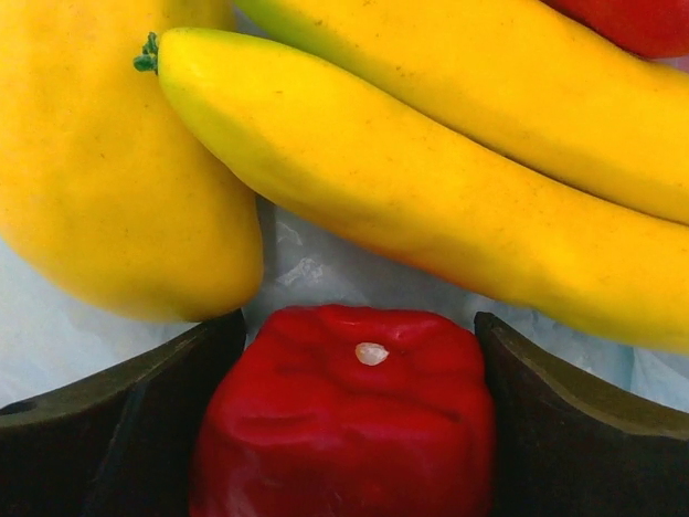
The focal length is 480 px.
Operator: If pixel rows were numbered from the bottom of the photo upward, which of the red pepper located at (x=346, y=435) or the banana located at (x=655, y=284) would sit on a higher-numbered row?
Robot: the banana
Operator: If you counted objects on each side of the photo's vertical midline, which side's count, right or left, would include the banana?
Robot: right
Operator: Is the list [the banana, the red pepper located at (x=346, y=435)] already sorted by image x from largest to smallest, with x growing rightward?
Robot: yes
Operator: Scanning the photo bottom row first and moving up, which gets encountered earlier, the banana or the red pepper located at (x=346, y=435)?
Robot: the red pepper
